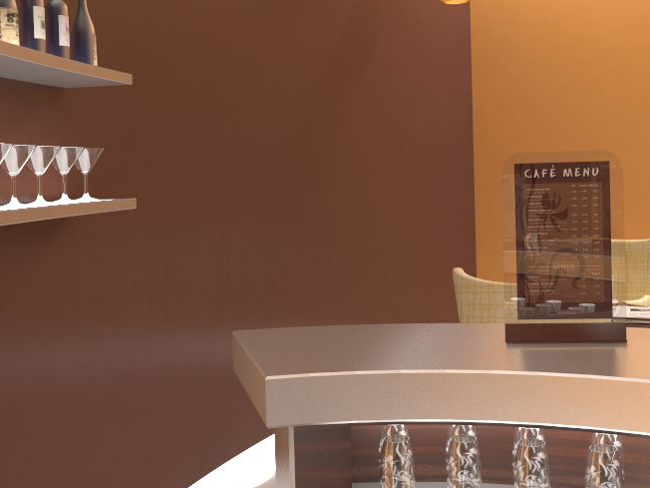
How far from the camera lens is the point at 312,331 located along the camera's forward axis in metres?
2.14

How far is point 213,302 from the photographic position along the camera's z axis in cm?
418

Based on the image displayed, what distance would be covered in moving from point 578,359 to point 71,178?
1.97 m

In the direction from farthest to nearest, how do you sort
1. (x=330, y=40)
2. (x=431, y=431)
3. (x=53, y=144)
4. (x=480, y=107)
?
(x=480, y=107) > (x=330, y=40) > (x=53, y=144) > (x=431, y=431)

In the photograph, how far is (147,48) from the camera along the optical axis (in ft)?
11.8

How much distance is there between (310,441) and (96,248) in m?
1.72

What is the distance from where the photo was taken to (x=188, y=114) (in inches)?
155

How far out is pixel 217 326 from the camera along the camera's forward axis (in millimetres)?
4214

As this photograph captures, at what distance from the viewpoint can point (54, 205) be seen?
8.27 feet

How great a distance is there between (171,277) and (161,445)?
0.70m

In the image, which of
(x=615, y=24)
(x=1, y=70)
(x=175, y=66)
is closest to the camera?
(x=1, y=70)

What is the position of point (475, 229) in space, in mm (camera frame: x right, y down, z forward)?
(1170, -118, 6905)

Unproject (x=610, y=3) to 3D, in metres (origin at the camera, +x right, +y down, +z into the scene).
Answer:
(2.00, -1.68, 6.12)

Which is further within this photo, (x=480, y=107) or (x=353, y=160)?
(x=480, y=107)

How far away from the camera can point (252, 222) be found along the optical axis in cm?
451

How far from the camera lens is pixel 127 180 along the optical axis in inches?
137

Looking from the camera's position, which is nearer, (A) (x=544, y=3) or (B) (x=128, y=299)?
(B) (x=128, y=299)

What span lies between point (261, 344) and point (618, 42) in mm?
4935

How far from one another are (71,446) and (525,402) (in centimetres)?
193

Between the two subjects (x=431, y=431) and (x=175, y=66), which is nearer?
(x=431, y=431)

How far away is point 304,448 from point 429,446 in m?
0.29

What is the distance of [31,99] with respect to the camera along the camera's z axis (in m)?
2.83

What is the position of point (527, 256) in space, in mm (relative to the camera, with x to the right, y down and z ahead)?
(444, 28, 1941)
